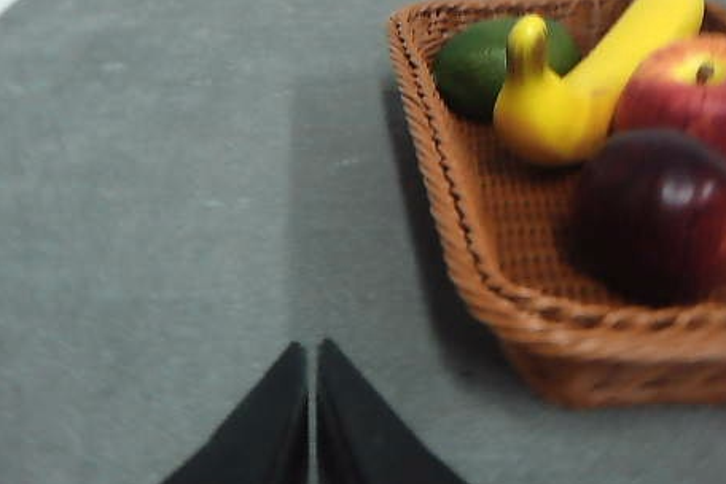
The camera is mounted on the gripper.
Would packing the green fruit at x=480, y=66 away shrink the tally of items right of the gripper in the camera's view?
yes
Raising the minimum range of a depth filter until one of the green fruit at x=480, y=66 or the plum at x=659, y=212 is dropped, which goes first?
the plum
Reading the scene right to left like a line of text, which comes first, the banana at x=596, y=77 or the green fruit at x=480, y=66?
the banana
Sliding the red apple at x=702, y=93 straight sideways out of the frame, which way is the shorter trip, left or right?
right
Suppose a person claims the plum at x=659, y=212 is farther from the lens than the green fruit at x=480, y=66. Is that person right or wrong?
wrong
